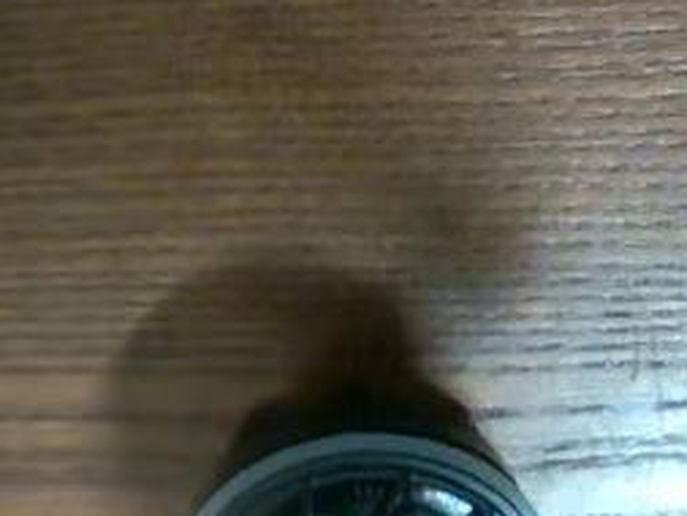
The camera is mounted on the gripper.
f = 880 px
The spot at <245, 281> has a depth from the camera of 4.9 inches.
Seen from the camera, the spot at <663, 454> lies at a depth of 5.3 inches.
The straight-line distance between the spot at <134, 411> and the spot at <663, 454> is 3.2 inches.
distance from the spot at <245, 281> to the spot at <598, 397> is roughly 2.2 inches
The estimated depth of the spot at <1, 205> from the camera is 4.8 inches.
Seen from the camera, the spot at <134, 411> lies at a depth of 5.1 inches.
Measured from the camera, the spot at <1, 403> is 5.1 inches away.
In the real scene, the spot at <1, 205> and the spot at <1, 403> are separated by 1.2 inches, point to point.
